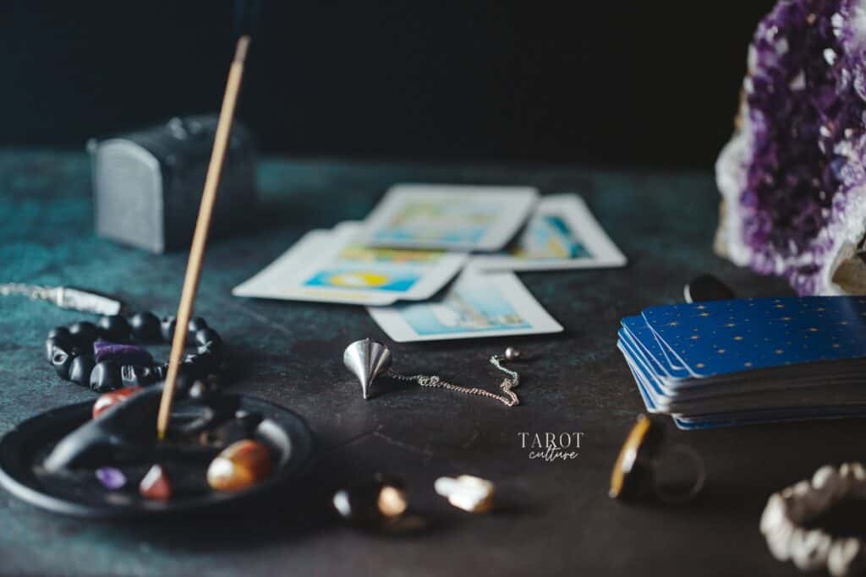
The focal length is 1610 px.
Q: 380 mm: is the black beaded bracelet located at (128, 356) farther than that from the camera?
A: yes
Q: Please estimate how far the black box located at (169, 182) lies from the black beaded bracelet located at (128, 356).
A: 184 mm
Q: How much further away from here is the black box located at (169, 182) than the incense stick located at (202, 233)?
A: 269 mm
